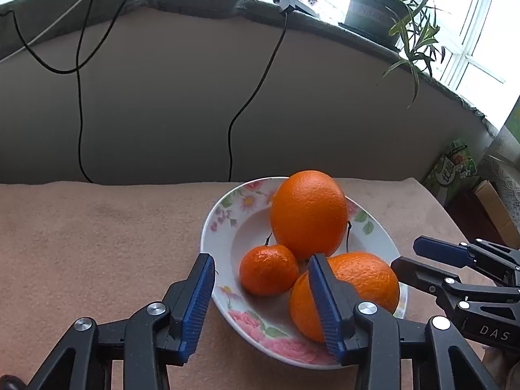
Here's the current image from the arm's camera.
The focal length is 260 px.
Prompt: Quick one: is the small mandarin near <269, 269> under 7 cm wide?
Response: yes

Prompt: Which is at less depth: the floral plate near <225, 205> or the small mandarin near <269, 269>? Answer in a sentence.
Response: Comparing the floral plate near <225, 205> and the small mandarin near <269, 269>, the smaller distance from the camera belongs to the small mandarin.

